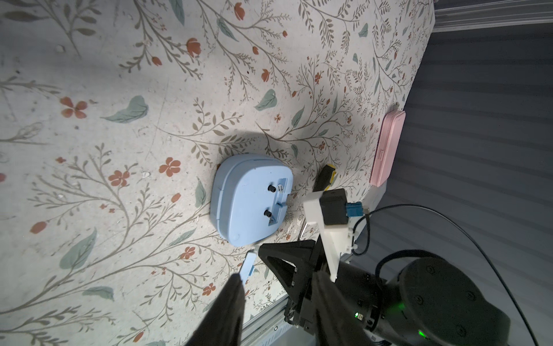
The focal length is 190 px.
What's the spacing between the jaw tips and the light-blue rounded-square plastic alarm clock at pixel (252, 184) in millimetres? Leave out the unit.
106
